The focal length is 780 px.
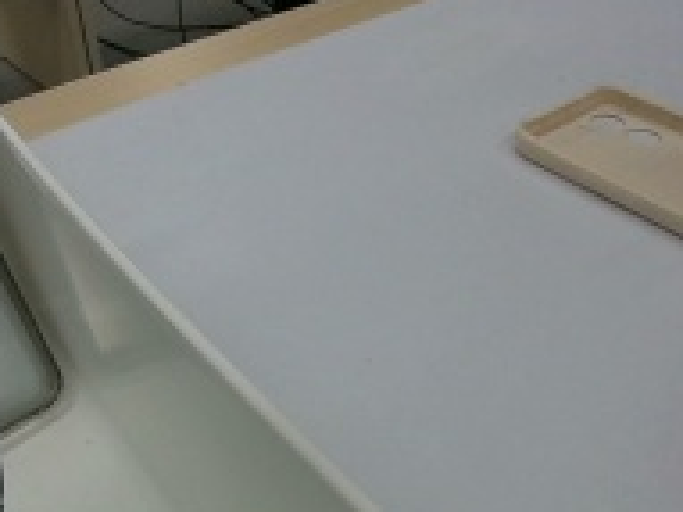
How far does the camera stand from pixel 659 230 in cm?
34.8

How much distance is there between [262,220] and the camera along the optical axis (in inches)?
13.84

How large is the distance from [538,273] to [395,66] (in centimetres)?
20.9

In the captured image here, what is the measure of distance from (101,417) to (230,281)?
0.086m

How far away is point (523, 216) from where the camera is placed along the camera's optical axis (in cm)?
35.5

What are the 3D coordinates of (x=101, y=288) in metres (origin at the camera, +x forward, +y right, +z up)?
(0.192, -0.061, -0.008)

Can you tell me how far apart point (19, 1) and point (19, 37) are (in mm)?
120

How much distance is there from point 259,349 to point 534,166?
18.1 centimetres

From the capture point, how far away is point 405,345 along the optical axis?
0.939ft

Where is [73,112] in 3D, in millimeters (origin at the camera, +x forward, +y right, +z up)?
(480, -168, 89)

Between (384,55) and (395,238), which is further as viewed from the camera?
(384,55)

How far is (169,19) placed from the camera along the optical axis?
2.191 metres

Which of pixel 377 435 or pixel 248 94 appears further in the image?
pixel 248 94

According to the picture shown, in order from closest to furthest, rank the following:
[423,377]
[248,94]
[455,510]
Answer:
[455,510] < [423,377] < [248,94]

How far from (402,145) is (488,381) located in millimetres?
169

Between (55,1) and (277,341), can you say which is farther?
(55,1)

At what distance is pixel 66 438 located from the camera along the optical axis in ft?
0.807

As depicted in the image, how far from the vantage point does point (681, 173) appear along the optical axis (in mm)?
382

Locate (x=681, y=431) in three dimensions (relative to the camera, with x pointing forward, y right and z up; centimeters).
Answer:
(25.5, 11.0, -5.7)

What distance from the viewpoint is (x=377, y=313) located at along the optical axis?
11.84 inches

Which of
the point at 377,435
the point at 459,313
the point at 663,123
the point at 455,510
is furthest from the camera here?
the point at 663,123

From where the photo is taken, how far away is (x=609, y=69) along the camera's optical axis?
476 millimetres

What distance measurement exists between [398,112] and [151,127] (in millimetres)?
135
